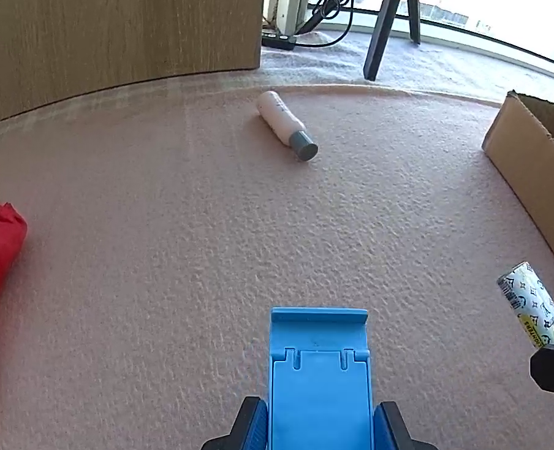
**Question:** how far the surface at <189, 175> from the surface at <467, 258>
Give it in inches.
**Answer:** My estimate is 7.4 in.

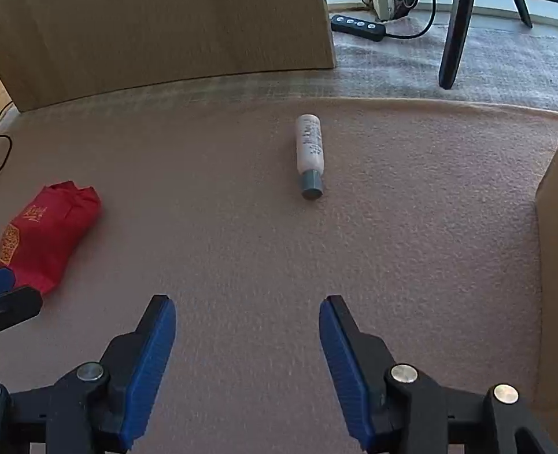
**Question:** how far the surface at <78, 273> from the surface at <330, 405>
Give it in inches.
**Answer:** My estimate is 9.3 in.

